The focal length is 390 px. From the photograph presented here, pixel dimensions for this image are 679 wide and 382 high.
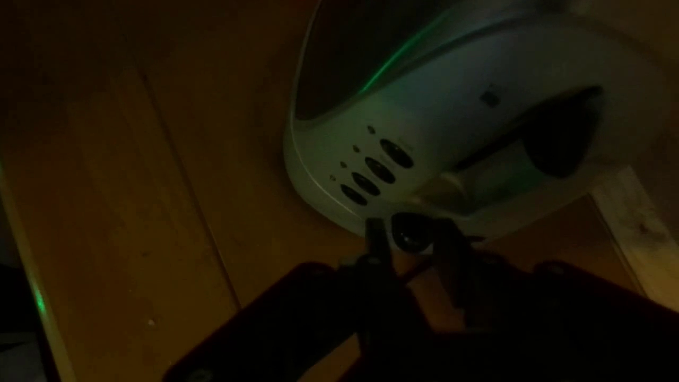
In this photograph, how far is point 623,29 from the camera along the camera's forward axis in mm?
111

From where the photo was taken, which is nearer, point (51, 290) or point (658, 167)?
point (51, 290)

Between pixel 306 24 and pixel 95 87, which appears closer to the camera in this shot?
pixel 95 87

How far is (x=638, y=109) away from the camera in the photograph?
125 millimetres

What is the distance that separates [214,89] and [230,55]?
2.9cm

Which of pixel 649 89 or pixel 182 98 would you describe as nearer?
pixel 649 89

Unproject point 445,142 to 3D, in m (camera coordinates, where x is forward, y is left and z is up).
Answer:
(0.146, -0.039, 0.019)

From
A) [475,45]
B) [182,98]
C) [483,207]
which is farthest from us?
[182,98]

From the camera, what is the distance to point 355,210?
0.208 meters

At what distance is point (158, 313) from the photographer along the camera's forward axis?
0.202m

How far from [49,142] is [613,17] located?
10.06 inches

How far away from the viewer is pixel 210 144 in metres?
0.239

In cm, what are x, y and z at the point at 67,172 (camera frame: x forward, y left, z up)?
(20.8, 14.6, 1.1)

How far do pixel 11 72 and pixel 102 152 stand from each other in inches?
2.55

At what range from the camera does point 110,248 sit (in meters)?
0.204

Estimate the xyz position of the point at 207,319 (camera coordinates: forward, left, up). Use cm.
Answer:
(20.9, 7.2, -6.8)

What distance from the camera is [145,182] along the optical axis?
0.220 metres

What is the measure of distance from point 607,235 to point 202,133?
0.333 m

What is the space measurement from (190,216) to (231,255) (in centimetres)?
3.2

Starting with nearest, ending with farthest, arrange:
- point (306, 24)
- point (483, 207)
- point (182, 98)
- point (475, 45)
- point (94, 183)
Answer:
point (475, 45) → point (483, 207) → point (94, 183) → point (182, 98) → point (306, 24)

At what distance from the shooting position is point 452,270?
0.144 metres

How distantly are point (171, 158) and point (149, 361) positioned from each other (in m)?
0.110

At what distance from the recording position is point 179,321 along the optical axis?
204 mm
